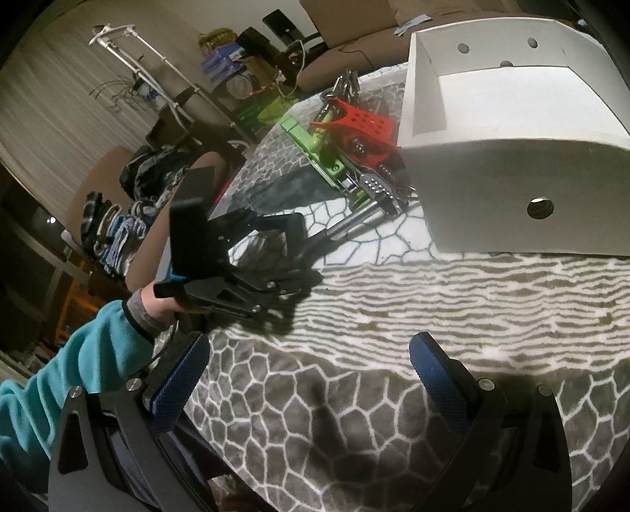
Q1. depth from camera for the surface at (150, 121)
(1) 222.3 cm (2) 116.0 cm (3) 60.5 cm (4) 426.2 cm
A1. (2) 116.0 cm

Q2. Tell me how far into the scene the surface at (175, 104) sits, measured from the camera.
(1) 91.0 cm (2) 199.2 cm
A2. (1) 91.0 cm

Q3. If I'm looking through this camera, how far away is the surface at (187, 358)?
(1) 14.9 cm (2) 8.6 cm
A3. (2) 8.6 cm

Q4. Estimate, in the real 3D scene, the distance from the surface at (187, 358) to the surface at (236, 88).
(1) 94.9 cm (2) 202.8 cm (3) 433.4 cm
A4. (2) 202.8 cm

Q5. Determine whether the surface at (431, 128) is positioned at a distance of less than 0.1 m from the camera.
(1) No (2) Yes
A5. (1) No

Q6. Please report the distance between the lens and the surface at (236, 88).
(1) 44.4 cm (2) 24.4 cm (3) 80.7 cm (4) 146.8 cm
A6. (4) 146.8 cm

